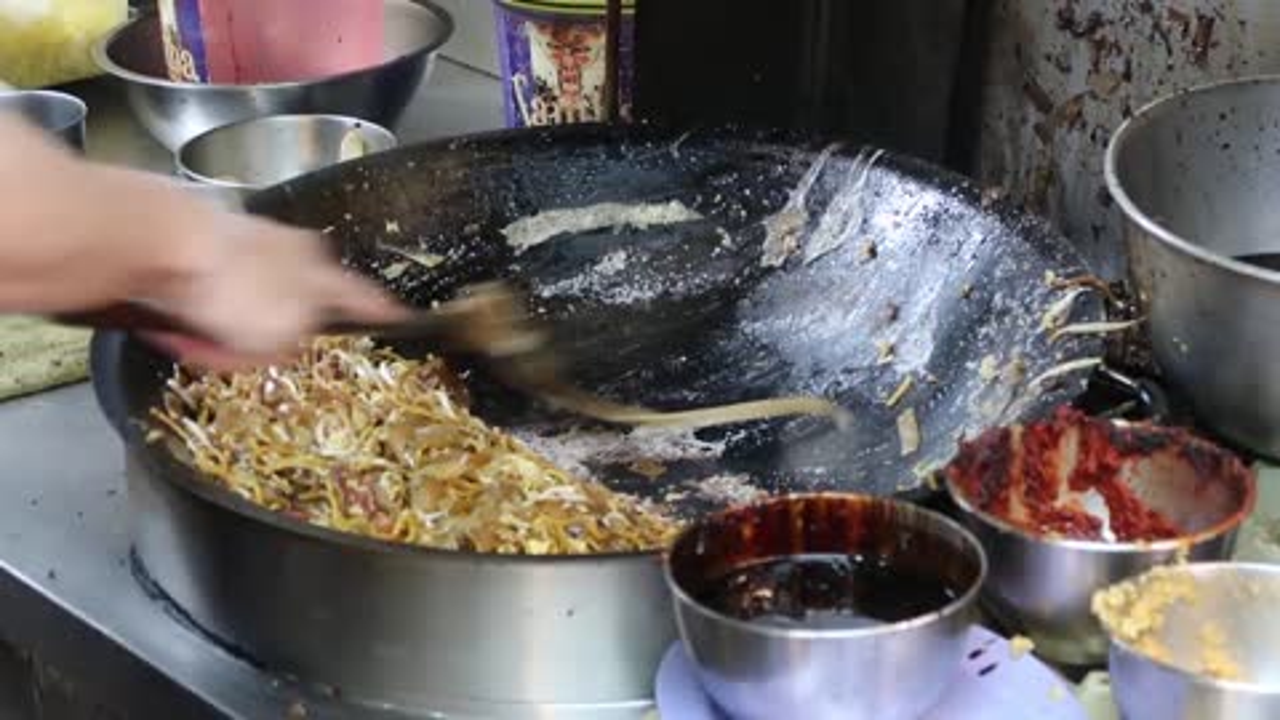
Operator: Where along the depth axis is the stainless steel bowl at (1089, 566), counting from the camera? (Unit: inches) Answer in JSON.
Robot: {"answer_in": 58.0}
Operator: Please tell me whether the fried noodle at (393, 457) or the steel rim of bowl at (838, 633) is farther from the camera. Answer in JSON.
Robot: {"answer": "fried noodle"}
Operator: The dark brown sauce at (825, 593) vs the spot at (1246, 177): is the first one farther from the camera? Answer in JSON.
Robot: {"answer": false}
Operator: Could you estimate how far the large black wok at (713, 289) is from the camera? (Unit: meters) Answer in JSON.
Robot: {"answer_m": 1.980}
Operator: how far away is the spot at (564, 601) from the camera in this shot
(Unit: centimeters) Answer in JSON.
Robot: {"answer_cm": 151.6}
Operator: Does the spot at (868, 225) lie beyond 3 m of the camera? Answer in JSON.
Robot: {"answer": false}
